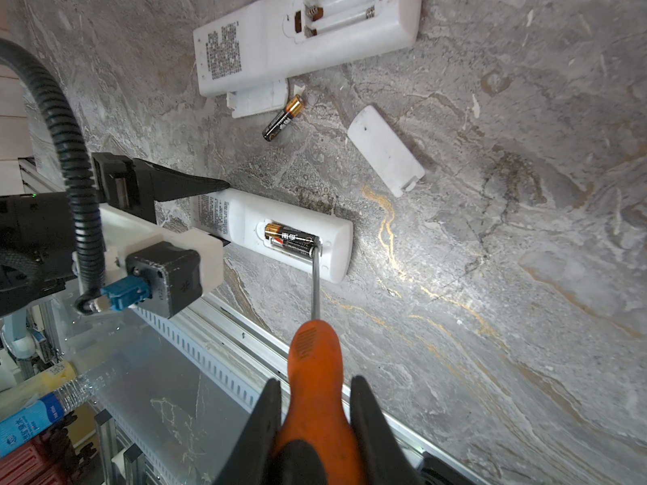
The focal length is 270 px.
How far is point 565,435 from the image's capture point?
0.188 meters

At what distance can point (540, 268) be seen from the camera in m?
0.170

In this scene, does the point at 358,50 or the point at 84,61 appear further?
the point at 84,61

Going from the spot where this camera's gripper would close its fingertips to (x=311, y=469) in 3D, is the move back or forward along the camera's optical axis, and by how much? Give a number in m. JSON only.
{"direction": "back", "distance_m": 0.037}

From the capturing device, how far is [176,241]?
160mm

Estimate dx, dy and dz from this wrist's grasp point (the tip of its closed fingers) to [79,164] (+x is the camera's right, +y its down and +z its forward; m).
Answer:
(-0.095, -0.079, 0.011)

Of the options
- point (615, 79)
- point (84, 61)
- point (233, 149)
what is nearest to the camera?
point (615, 79)

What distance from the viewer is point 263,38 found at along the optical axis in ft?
0.619

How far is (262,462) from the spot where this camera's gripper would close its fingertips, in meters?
0.039

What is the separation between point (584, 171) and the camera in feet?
0.491

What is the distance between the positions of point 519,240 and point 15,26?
703mm

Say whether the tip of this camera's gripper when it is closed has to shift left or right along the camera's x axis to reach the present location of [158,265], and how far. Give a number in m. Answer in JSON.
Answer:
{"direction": "left", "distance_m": 0.080}

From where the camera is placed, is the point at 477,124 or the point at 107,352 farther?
the point at 107,352

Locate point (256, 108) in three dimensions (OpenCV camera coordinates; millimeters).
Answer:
(-57, -107, 225)

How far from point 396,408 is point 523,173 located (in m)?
0.201

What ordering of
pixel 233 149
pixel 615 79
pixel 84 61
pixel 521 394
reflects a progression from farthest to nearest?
1. pixel 84 61
2. pixel 233 149
3. pixel 521 394
4. pixel 615 79

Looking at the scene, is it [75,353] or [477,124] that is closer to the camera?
[477,124]

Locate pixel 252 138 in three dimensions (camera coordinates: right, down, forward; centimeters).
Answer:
(-6.5, -8.9, 24.1)

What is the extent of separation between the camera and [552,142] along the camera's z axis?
0.498 ft

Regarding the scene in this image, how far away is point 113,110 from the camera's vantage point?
326 mm

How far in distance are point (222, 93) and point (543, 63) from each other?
0.735 ft

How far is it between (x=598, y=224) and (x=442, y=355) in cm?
12.2

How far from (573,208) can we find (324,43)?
17.1cm

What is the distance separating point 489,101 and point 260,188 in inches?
7.19

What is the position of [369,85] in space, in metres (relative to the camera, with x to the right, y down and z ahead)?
(0.031, -0.101, 0.185)

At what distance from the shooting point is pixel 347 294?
0.238 m

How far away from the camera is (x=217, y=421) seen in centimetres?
39.6
